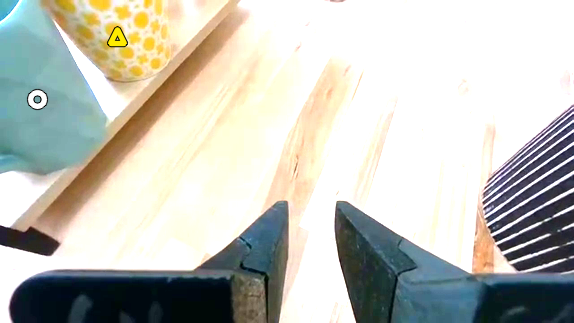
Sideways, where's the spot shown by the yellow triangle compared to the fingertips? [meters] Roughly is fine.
left: 0.13 m
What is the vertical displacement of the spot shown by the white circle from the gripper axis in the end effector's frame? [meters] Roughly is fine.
up: 0.04 m
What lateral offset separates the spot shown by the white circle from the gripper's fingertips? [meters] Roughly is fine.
left: 0.15 m
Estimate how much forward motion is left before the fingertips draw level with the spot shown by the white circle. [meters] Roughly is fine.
~0.06 m
